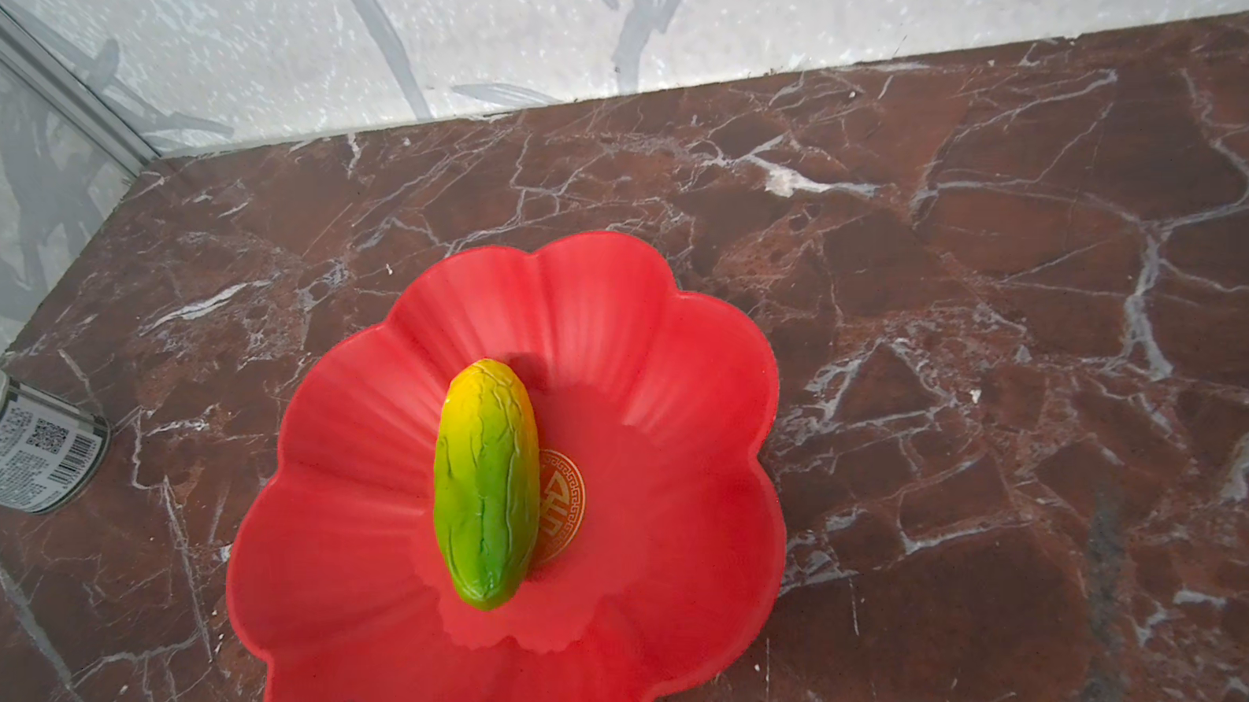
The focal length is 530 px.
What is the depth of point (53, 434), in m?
0.356
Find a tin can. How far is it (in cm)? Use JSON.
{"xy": [3, 443], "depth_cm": 33.3}
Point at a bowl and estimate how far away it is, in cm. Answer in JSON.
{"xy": [507, 699], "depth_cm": 22.1}
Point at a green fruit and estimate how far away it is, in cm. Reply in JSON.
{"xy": [486, 495], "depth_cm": 22.9}
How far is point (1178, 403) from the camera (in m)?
0.221
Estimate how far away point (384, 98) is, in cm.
50.2
